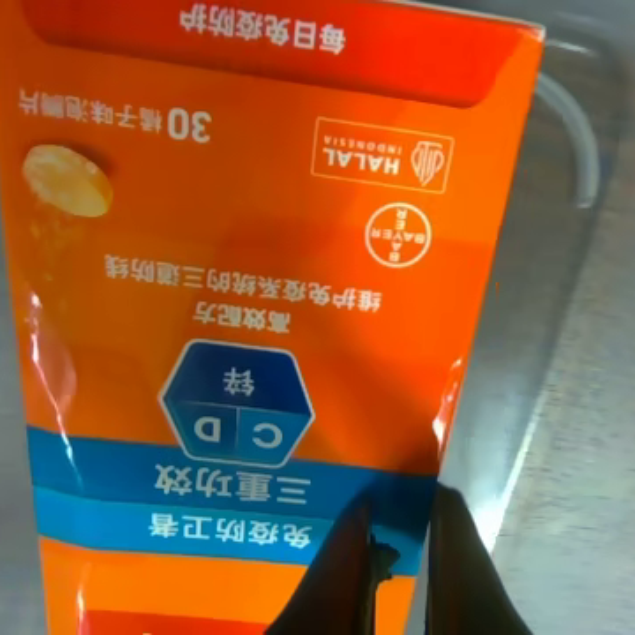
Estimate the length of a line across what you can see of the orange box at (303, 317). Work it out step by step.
Physical size ≈ 7.2 cm
Edges: (14, 317), (477, 317)
Apparent size = 477 - 14 = 463 px
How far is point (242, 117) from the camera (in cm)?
7.9
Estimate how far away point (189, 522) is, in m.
0.100
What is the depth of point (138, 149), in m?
0.080
